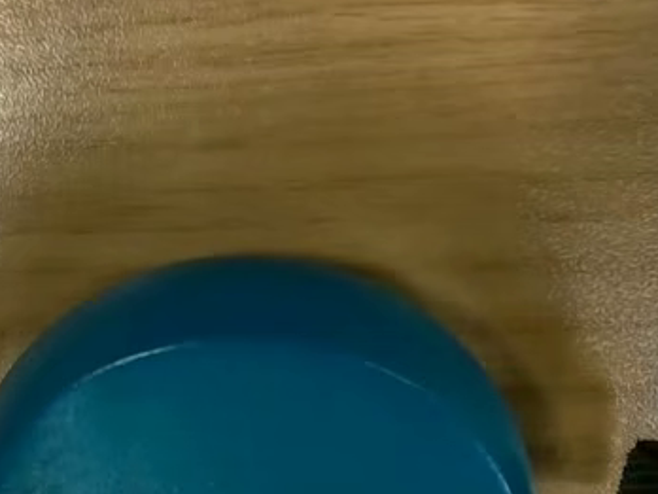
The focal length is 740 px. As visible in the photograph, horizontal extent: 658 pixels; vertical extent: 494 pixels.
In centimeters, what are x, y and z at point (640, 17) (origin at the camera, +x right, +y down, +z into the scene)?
(3.4, -2.5, 8.2)

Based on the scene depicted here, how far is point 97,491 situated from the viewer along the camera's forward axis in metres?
0.08

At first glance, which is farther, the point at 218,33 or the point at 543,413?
the point at 543,413

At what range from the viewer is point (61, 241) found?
0.284ft

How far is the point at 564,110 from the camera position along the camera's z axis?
8.5 cm

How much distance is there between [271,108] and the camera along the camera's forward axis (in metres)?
0.08

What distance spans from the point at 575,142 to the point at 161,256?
0.166ft

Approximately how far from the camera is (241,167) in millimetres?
85

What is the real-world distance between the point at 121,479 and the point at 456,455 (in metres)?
0.04

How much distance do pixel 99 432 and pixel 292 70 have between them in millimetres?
44

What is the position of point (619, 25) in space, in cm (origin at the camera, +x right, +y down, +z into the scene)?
(3.2, -2.4, 8.2)

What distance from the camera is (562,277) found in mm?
93

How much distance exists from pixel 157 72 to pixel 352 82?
0.86 inches

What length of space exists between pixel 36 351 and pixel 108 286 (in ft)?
0.04

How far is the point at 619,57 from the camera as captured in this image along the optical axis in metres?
0.08

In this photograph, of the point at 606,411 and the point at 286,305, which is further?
the point at 606,411

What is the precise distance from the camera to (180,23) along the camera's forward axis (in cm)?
7.8

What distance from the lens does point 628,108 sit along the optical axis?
8.6 centimetres

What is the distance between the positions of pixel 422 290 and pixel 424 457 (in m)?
0.02

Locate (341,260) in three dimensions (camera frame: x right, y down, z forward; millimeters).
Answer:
(1, 2, 90)

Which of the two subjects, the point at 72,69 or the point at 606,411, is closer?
the point at 72,69
